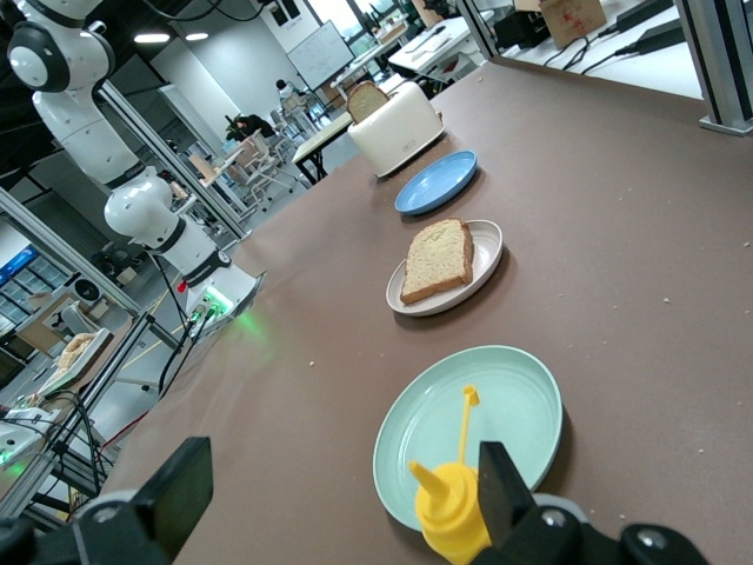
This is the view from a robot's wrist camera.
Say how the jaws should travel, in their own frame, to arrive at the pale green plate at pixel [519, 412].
5.7 inches right; 3.6 inches down; 10.0 inches forward
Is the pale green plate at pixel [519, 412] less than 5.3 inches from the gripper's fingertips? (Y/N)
N
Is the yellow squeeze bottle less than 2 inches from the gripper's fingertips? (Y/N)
N
